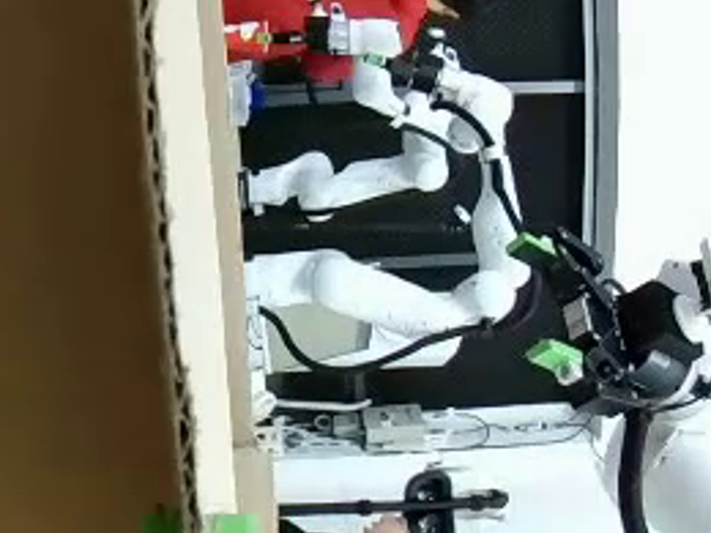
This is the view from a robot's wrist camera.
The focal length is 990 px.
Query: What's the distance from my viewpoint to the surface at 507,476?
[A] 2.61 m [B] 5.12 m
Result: [B]
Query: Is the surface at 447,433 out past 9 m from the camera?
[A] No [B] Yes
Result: [A]
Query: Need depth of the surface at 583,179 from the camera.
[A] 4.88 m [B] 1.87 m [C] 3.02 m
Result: [A]
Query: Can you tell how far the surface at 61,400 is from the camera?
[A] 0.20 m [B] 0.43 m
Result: [A]
